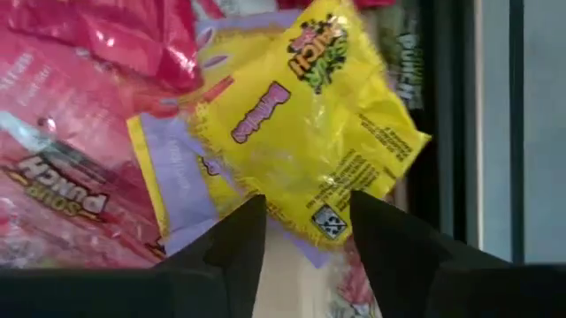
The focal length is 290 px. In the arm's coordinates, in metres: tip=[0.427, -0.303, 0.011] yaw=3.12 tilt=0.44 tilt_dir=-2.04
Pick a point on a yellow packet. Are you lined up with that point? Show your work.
Yellow packet: pixel (309, 132)
Where the gripper would land: (309, 207)
Error right in the picture ~ -0.005 m
Error up in the picture ~ 0.027 m
Picture right, in the arm's axes = (cos(yaw), sin(yaw)) = (cos(3.12), sin(3.12)) = (-1.000, 0.022)
Picture up, in the arm's axes = (-sin(yaw), cos(yaw)) = (-0.022, -1.000)
Move = error right * picture right + error up * picture up = -0.005 * (-1.000, 0.022) + 0.027 * (-0.022, -1.000) = (0.004, -0.027) m
Goal = tip + move = (0.427, -0.303) + (0.004, -0.027) = (0.431, -0.330) m
Distance to move = sqrt(0.004**2 + (-0.027)**2) = 0.027 m
Lined up (within 0.02 m)? 0.027 >= 0.02, so no
